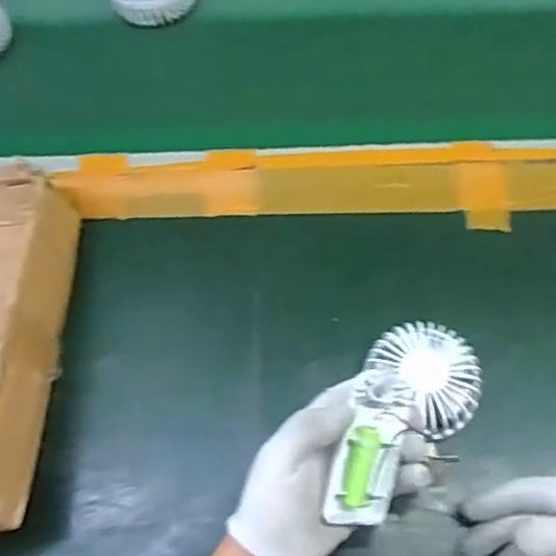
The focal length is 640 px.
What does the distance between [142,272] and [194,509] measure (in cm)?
20.4

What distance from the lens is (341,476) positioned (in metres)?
0.38

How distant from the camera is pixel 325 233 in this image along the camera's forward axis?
567 millimetres

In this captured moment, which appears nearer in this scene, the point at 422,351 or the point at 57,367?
the point at 422,351

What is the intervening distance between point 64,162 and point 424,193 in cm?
32.5

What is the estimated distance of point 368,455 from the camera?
0.39 metres

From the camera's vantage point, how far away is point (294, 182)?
22.89 inches

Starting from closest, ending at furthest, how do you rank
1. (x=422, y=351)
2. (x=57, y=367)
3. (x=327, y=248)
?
(x=422, y=351) < (x=57, y=367) < (x=327, y=248)

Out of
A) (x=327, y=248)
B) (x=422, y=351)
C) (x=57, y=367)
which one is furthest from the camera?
(x=327, y=248)

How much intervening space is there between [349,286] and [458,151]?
0.537ft

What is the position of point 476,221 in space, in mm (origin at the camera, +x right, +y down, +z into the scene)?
(175, -48, 552)

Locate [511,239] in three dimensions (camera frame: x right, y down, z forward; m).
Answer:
(0.203, -0.032, 0.540)

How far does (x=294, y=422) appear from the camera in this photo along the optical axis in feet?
1.22

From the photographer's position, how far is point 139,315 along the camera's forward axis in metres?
0.55

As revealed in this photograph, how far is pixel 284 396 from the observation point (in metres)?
0.51

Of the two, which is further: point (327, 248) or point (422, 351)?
point (327, 248)

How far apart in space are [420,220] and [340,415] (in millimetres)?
250

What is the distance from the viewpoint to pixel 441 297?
52.4 centimetres

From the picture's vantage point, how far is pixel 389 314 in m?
0.53

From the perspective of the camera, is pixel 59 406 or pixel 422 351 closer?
pixel 422 351

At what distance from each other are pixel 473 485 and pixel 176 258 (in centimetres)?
31.0

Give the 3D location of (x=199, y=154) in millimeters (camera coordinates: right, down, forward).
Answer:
(-70, -112, 622)

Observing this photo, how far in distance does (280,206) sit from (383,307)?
0.13 m
